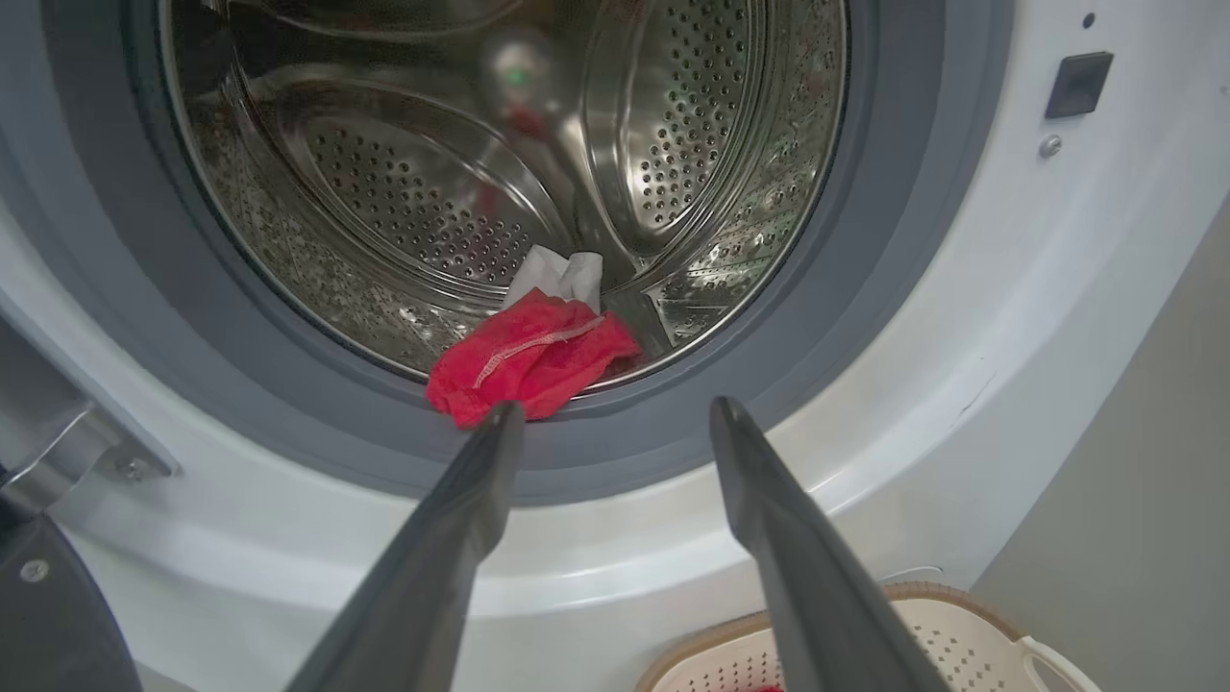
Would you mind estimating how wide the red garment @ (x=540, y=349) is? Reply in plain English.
For the red garment @ (x=540, y=349), the width is 7.7 centimetres.
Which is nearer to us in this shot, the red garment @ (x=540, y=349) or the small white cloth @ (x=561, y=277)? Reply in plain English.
Between the red garment @ (x=540, y=349) and the small white cloth @ (x=561, y=277), the lens is nearest to the red garment.
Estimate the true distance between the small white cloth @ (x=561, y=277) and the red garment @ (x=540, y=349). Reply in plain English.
As the crow flies, the small white cloth @ (x=561, y=277) to the red garment @ (x=540, y=349) is 15.4 centimetres.
